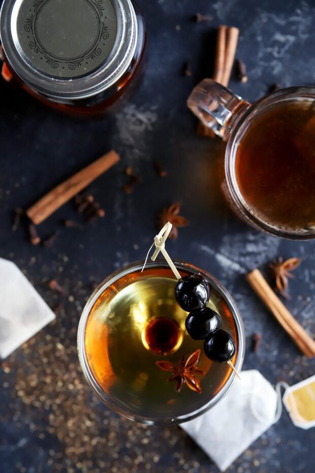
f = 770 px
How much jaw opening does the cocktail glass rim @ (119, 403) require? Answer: 9.9 centimeters
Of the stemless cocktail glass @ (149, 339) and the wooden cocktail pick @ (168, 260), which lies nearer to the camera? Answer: The wooden cocktail pick
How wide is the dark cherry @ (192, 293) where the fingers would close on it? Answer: 1.9 centimeters
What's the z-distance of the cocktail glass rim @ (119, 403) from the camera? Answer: 46.5 centimeters
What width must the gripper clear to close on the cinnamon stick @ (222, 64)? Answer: 1.2 centimeters
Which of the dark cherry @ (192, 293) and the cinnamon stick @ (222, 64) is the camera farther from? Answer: The cinnamon stick
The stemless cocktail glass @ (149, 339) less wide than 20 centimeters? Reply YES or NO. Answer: YES
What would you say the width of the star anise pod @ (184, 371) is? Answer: 2.7 centimeters
